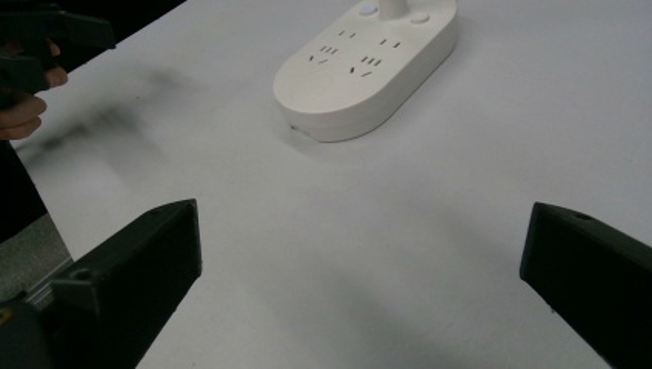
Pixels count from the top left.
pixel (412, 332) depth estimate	6.4 inches
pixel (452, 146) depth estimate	8.7 inches
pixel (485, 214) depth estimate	7.4 inches
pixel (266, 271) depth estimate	8.0 inches
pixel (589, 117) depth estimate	8.1 inches
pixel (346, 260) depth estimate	7.6 inches
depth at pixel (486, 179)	7.9 inches
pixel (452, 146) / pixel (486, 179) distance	1.3 inches
